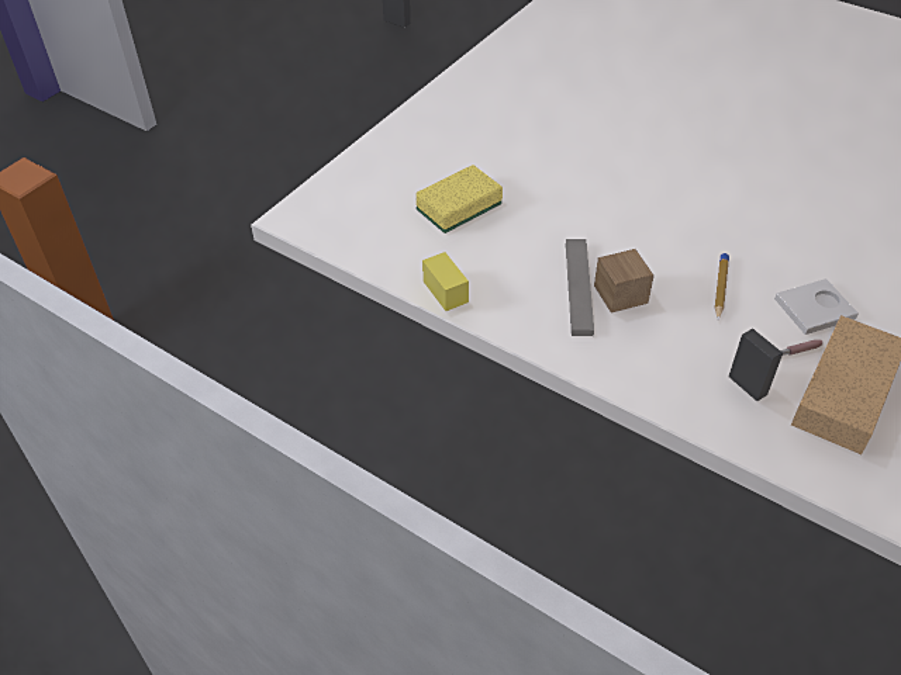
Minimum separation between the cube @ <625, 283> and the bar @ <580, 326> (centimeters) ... 0.6
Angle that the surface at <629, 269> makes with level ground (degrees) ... 0
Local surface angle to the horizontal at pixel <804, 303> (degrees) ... 0
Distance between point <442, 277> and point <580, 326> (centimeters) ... 16.8
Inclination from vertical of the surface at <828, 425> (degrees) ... 1
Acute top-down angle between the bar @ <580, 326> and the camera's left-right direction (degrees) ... 88
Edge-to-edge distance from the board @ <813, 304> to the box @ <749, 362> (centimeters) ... 10.2
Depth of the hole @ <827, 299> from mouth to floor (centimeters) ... 0.6
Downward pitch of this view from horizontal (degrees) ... 48
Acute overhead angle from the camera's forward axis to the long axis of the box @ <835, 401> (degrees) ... 32
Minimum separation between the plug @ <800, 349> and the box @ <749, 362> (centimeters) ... 3.4
